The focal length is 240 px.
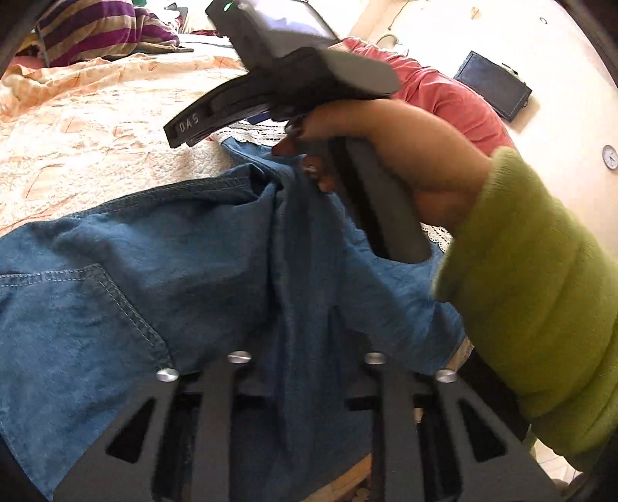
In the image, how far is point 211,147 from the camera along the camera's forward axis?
0.212 metres

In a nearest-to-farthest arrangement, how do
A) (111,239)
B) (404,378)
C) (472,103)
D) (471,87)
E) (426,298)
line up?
(404,378) → (111,239) → (426,298) → (472,103) → (471,87)

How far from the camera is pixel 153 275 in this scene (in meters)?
0.095

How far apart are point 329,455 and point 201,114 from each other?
0.201m

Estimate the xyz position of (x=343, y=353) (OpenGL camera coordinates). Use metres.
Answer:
(0.015, -0.039, -0.089)

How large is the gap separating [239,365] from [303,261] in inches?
3.07

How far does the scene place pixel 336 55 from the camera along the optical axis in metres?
0.072

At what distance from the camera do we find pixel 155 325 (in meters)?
0.088

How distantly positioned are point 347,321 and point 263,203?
0.086 m

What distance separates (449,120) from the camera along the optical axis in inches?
21.50

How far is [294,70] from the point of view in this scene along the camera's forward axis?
0.076 metres

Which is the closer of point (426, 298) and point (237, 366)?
point (237, 366)

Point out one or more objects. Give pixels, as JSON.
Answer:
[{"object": "stitched pocket", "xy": [97, 304]}]

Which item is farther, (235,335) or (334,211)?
(334,211)

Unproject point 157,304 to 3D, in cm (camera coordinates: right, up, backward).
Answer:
(-6.8, -2.3, -9.1)

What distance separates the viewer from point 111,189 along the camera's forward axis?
134 mm

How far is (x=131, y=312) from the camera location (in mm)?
84

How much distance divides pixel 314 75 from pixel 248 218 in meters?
0.084
